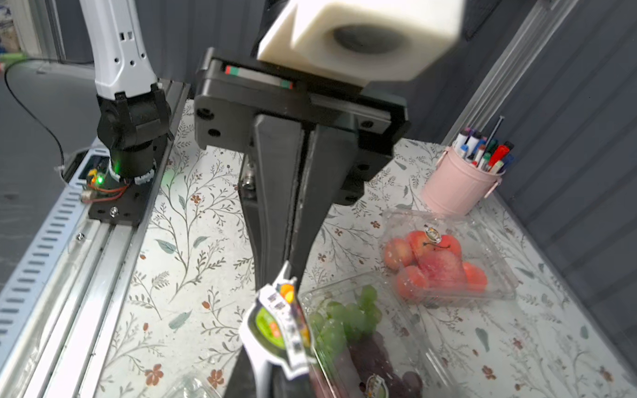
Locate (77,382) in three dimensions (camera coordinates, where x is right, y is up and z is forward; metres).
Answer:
(-0.238, -0.168, 0.289)

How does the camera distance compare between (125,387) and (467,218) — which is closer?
(125,387)

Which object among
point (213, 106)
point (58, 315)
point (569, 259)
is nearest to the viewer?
point (213, 106)

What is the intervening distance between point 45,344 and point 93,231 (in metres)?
0.138

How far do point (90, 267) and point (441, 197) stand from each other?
58.8cm

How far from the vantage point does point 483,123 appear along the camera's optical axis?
0.884 metres

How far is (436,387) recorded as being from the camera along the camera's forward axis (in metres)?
0.417

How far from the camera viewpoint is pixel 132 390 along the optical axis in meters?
0.302

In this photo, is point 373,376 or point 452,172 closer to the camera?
point 373,376

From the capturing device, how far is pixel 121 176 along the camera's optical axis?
0.435 m

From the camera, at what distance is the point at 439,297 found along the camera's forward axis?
0.466m

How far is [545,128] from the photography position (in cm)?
73.8

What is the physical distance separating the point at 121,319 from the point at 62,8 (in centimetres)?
62.8

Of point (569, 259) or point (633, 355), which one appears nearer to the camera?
point (633, 355)

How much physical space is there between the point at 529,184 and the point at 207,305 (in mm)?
722

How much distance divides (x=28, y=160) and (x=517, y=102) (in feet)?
3.278

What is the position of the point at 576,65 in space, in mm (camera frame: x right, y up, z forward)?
(501, 251, 681)

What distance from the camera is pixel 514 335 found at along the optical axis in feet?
1.676

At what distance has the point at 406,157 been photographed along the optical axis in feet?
2.500

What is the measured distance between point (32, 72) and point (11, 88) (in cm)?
6.5

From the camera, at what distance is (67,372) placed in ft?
0.952

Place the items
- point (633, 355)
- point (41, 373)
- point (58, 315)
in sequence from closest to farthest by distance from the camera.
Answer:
point (41, 373)
point (58, 315)
point (633, 355)

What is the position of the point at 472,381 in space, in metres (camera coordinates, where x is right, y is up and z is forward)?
(0.187, -0.209, 0.441)
